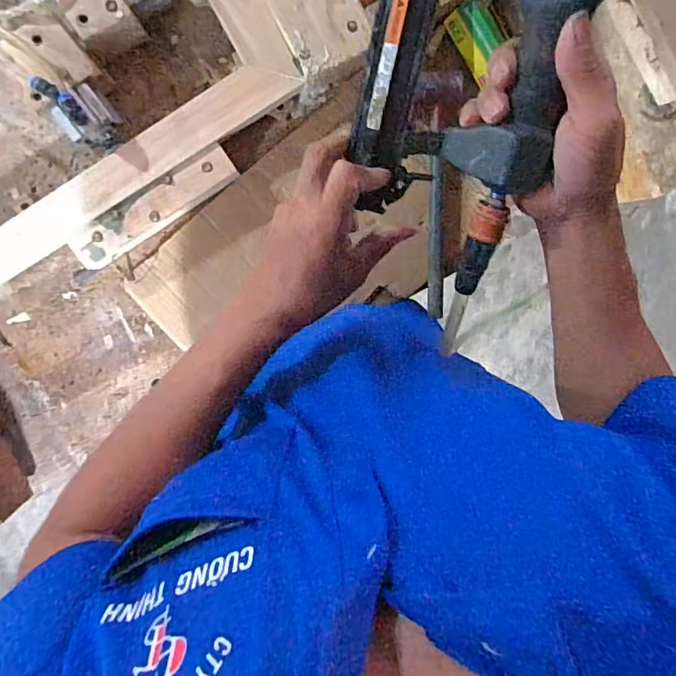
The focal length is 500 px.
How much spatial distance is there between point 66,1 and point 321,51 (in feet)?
0.914

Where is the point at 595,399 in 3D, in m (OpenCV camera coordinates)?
(0.208, 0.045, 0.404)

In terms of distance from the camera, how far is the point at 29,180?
0.612 metres

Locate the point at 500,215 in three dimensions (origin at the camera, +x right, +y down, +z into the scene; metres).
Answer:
(0.120, -0.093, 0.353)

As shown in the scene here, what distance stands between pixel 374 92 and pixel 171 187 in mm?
328

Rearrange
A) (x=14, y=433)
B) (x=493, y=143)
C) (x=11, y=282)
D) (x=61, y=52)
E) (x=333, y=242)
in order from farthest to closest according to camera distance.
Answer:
(x=14, y=433)
(x=11, y=282)
(x=61, y=52)
(x=333, y=242)
(x=493, y=143)

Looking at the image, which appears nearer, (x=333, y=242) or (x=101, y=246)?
(x=333, y=242)

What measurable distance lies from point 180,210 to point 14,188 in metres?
0.211

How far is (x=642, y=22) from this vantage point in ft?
1.660

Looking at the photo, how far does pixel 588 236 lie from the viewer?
34.5 centimetres

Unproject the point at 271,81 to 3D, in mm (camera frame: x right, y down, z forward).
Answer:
(-80, -311, 568)

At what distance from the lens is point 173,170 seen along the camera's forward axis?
22.87 inches

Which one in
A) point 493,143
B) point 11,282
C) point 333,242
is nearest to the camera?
point 493,143

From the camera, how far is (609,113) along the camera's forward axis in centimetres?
28.6

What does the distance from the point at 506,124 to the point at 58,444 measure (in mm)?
665

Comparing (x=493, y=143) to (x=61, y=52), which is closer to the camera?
(x=493, y=143)

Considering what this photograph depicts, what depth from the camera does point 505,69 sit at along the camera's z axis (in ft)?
0.994

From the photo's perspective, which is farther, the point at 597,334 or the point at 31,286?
the point at 31,286

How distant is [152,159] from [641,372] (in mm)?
546

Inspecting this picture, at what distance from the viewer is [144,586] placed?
279mm

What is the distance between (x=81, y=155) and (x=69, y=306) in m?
0.190

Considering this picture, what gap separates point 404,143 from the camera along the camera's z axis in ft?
1.183

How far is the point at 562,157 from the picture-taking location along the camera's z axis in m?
0.315
